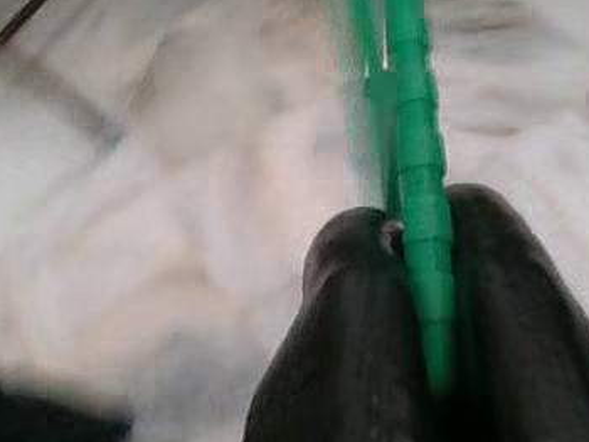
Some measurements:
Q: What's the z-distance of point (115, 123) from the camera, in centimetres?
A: ~107.3 centimetres.
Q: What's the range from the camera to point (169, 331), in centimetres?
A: ~84.2 centimetres.
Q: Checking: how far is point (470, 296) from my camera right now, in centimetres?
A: ~6.7 centimetres.
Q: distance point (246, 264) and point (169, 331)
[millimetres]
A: ~130 millimetres.
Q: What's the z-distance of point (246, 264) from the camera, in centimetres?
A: ~88.0 centimetres.
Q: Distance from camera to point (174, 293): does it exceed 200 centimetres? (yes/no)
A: No.
